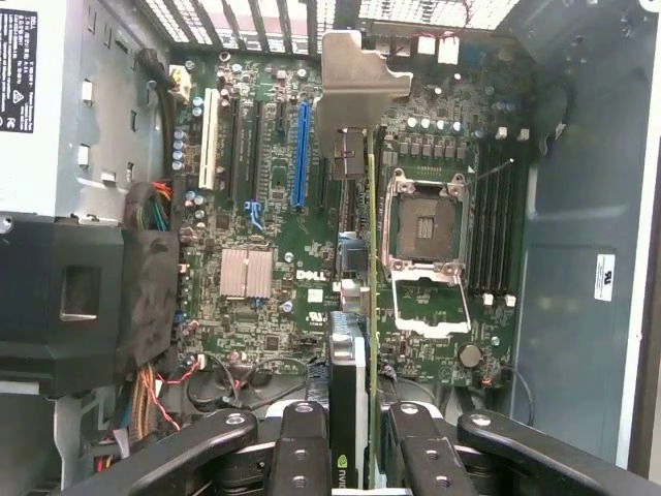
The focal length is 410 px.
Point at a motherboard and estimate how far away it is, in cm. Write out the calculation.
Location: (274, 231)
Opposite edges: (186, 205), (521, 215)
Size in pixels = sqrt((521 - 186)^2 + (215 - 205)^2) = 335 px
Actual size ≈ 30.2 cm
Distance from the camera = focal length * actual size / size in pixels = 410 * 30.2 / 335 = 37.0 cm
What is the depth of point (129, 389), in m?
0.307
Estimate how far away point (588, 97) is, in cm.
29.5
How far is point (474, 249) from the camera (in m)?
0.370
